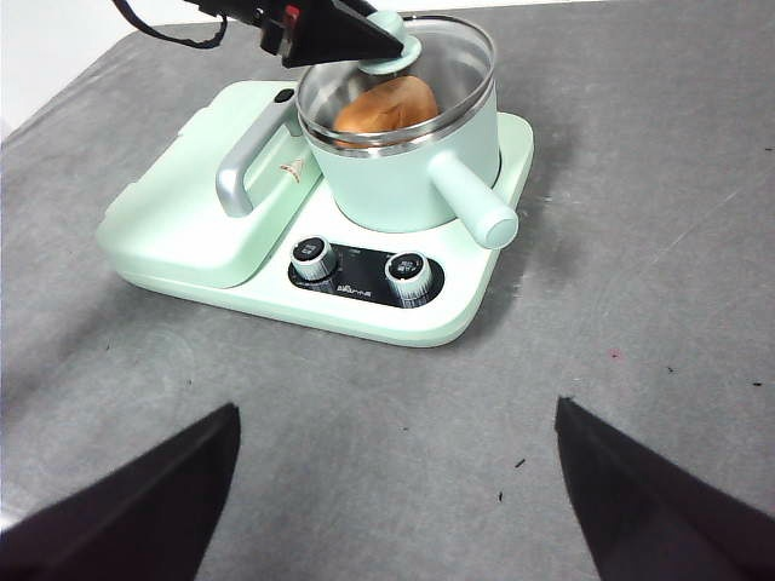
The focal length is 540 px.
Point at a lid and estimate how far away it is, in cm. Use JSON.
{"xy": [455, 61], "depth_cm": 44.5}
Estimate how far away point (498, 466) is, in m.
0.37
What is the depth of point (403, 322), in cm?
39.5
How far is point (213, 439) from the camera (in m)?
0.11
